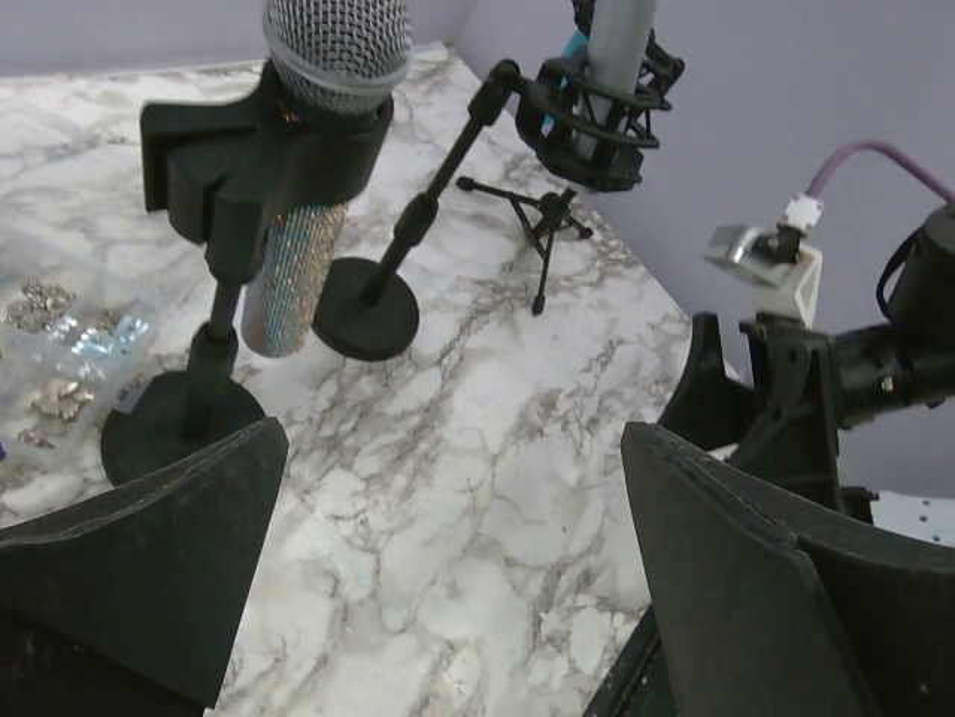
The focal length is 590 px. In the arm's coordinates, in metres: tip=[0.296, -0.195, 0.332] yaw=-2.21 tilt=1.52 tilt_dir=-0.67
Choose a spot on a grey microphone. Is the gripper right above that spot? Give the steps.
Grey microphone: at (339, 53)
Spot straight below the gripper: (250, 651)
Offset right in the picture ≈ -0.053 m (measured in the arm's xy plane; from this camera angle, the point appears right of the landing spot)
Offset up in the picture ≈ 0.122 m
Picture right, in the arm's axes = (cos(yaw), sin(yaw)) = (cos(-2.21), sin(-2.21)) = (-0.597, -0.803)
Picture up, in the arm's axes = (-sin(yaw), cos(yaw)) = (0.803, -0.597)
Move = offset right × picture right + offset up × picture up = -0.053 × (-0.597, -0.803) + 0.122 × (0.803, -0.597) = (0.130, -0.030) m
Target = tip + move = (0.296, -0.195) + (0.130, -0.030) = (0.426, -0.225) m
Length of the move = √(0.130² + (-0.030)²) = 0.133 m
Lined up (within 0.02 m)? 0.133 ≥ 0.02, so no
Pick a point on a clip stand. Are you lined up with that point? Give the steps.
Clip stand: at (366, 314)
Spot straight below the gripper: (250, 651)
Offset right in the picture ≈ 0.035 m
Offset up in the picture ≈ 0.279 m
Picture right, in the arm's axes = (cos(yaw), sin(yaw)) = (cos(-2.21), sin(-2.21)) = (-0.597, -0.803)
Picture up, in the arm's axes = (-sin(yaw), cos(yaw)) = (0.803, -0.597)
Move = offset right × picture right + offset up × picture up = 0.035 × (-0.597, -0.803) + 0.279 × (0.803, -0.597) = (0.203, -0.195) m
Target = tip + move = (0.296, -0.195) + (0.203, -0.195) = (0.499, -0.390) m
Length of the move = √(0.203² + (-0.195)²) = 0.281 m
Lined up (within 0.02 m)? 0.281 ≥ 0.02, so no
